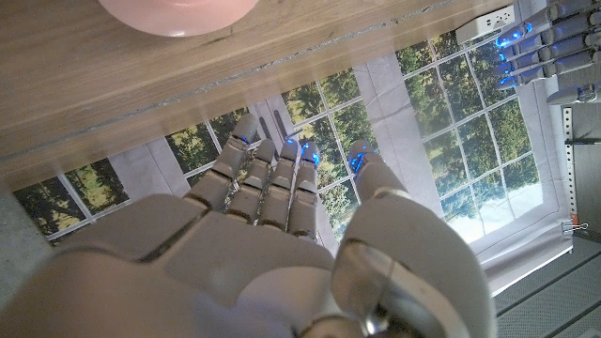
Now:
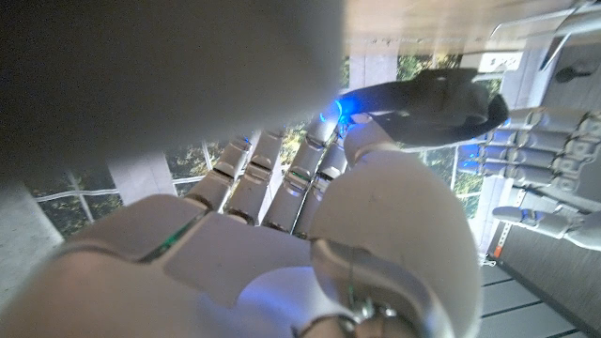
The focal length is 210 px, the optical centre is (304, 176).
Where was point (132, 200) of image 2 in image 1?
hidden
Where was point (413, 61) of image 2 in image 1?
[411, 51]
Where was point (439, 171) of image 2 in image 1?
[477, 143]
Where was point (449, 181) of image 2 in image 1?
[493, 150]
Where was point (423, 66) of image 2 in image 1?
[421, 52]
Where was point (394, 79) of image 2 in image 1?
[400, 73]
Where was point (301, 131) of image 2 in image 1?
[328, 150]
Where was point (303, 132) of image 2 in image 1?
[330, 150]
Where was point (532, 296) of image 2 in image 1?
out of view
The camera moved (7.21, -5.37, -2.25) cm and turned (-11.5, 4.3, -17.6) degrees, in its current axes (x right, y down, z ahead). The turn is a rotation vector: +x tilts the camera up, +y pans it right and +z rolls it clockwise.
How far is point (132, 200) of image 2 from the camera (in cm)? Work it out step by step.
Same point in image 1: hidden, so can't triangulate
Estimated depth: about 63.7 cm
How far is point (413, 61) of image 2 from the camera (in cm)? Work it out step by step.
Same point in image 1: (411, 51)
Lens distortion: small, but non-square pixels can throw off triangulation
Estimated depth: about 62.5 cm
